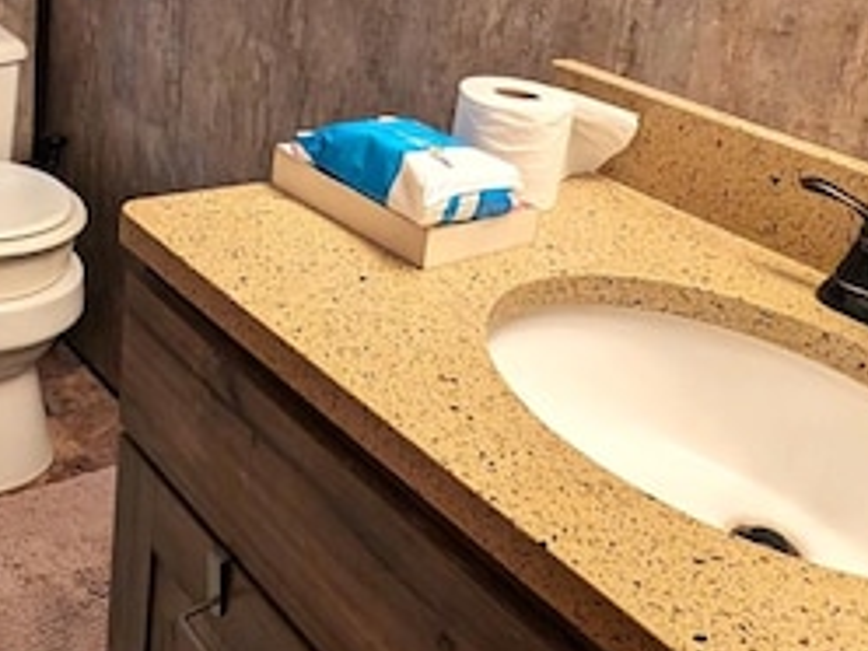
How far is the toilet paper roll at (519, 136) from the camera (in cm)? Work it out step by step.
Edges: (530, 80), (531, 207)
True span: about 11.8 cm
Span in the image = sqrt((531 - 530)^2 + (207 - 80)^2) = 127 px
Focal length: about 1130 px
Depth = focal length * true span / span in the image = 1130 * 11.8 / 127 = 105.0 cm
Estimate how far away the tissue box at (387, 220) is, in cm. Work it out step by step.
Edges: (270, 164), (533, 234)
True span: about 23.4 cm
Span in the image = sqrt((533 - 270)^2 + (234 - 164)^2) = 272 px
Depth = focal length * true span / span in the image = 1130 * 23.4 / 272 = 97.2 cm
